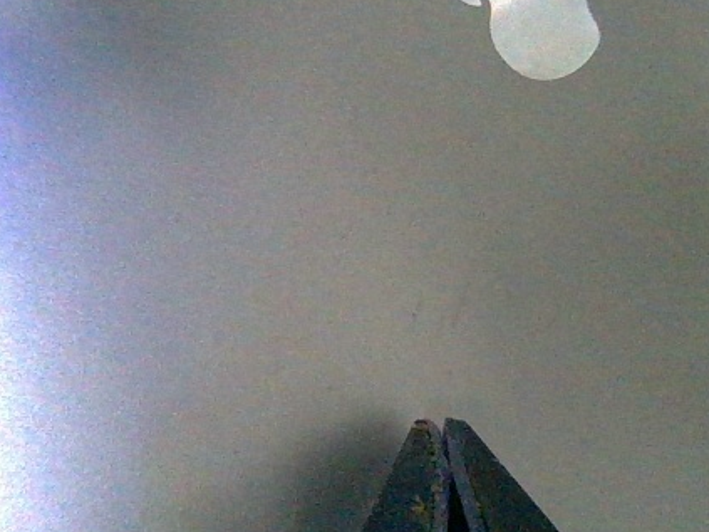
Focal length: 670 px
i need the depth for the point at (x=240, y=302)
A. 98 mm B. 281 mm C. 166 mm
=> A
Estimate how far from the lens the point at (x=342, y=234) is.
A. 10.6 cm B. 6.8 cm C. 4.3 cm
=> A
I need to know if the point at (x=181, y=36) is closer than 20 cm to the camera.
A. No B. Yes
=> B
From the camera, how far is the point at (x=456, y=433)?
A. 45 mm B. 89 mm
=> B
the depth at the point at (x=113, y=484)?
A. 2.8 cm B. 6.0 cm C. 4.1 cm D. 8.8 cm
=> D
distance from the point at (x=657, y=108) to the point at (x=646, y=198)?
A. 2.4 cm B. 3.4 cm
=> A
